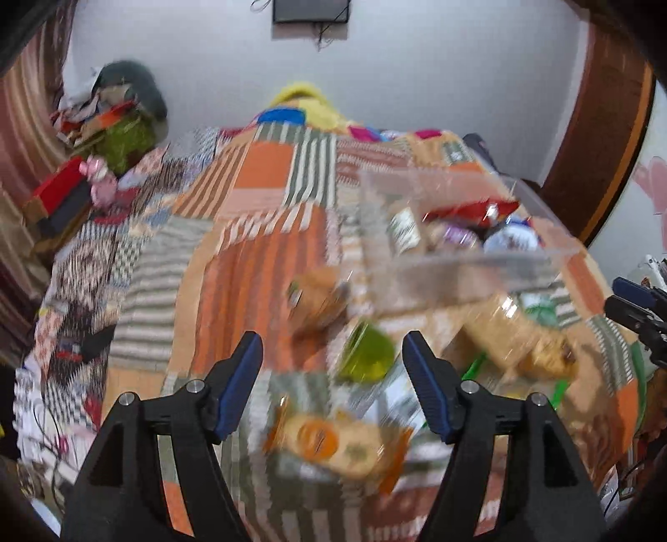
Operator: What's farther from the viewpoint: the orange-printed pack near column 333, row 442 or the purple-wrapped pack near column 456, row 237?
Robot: the purple-wrapped pack
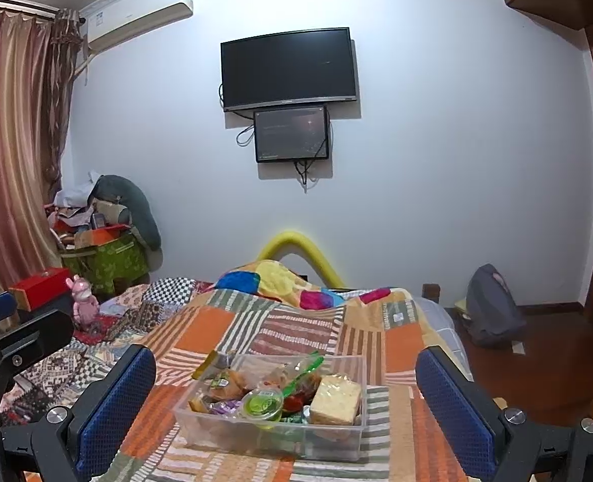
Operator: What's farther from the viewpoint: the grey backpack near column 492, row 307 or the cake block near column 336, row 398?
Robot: the grey backpack
